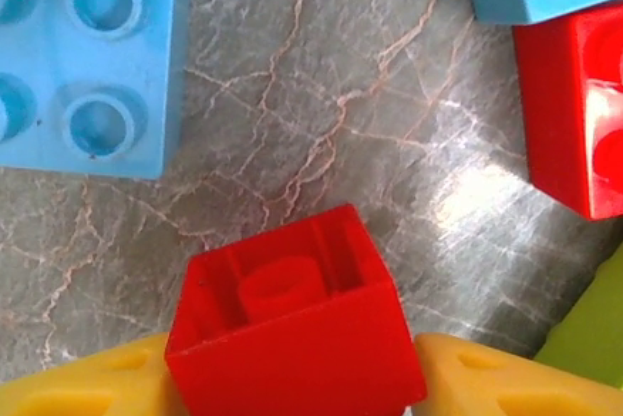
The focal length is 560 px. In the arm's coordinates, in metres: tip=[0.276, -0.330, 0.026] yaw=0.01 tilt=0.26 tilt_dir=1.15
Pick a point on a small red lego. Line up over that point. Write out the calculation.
Small red lego: pixel (295, 339)
Where the gripper would land: (301, 358)
Offset right in the picture ~ -0.003 m
Offset up in the picture ~ 0.015 m
Picture right, in the arm's axes = (cos(yaw), sin(yaw)) = (cos(0.01), sin(0.01)) = (1.000, 0.010)
Picture up, in the arm's axes = (-sin(yaw), cos(yaw)) = (-0.010, 1.000)
Move = offset right * picture right + offset up * picture up = -0.003 * (1.000, 0.010) + 0.015 * (-0.010, 1.000) = (-0.003, 0.015) m
New position = tip + move = (0.276, -0.330) + (-0.003, 0.015) = (0.273, -0.315) m
Length of the move = sqrt((-0.003)**2 + 0.015**2) = 0.015 m
Lined up to begin with (within 0.02 m)? 0.015 < 0.02, so yes
